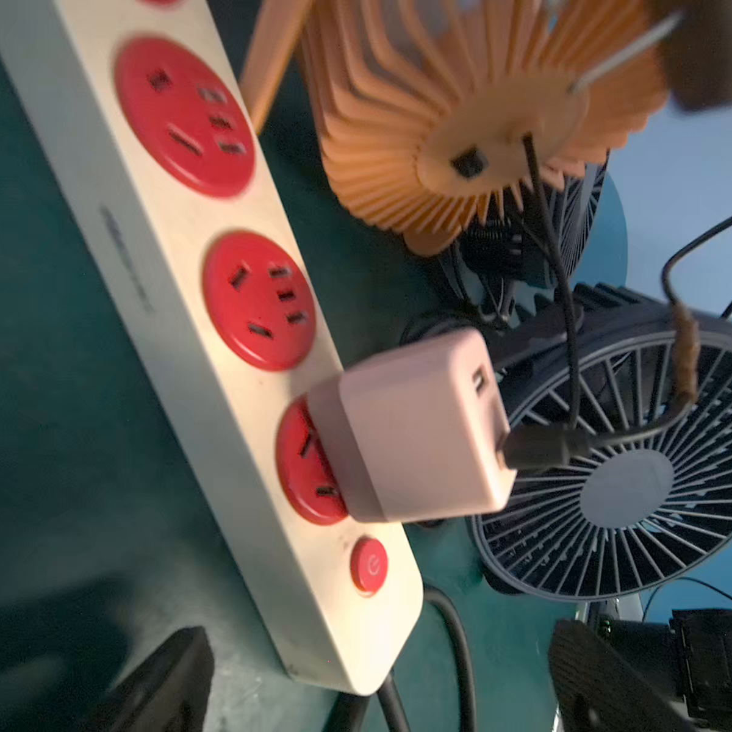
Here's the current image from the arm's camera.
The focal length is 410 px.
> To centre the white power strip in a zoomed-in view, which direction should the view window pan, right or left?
Left
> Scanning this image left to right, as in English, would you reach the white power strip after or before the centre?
Before
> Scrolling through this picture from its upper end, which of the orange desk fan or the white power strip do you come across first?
The orange desk fan
